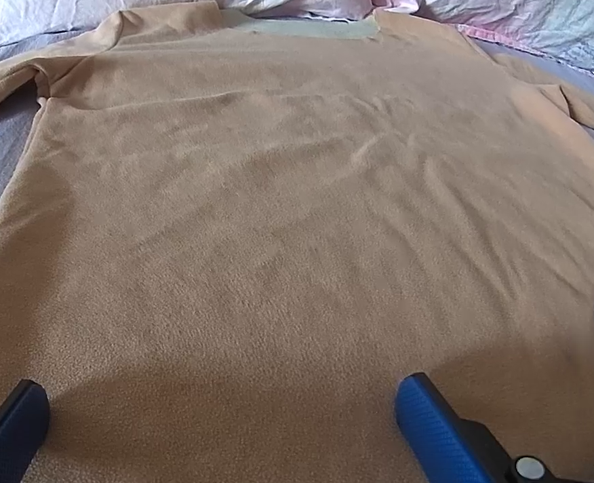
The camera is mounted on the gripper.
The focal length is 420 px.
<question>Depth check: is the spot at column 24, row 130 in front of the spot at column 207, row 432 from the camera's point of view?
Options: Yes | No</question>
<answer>No</answer>
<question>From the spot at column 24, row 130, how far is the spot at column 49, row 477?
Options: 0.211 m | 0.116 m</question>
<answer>0.211 m</answer>
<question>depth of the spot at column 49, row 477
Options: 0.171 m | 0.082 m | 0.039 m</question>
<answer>0.082 m</answer>
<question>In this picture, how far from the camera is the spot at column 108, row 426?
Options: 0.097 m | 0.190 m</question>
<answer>0.097 m</answer>
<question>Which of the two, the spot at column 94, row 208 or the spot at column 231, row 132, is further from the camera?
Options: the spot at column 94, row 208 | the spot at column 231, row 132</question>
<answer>the spot at column 231, row 132</answer>
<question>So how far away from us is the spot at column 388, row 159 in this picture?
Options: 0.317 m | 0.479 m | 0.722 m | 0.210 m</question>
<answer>0.210 m</answer>
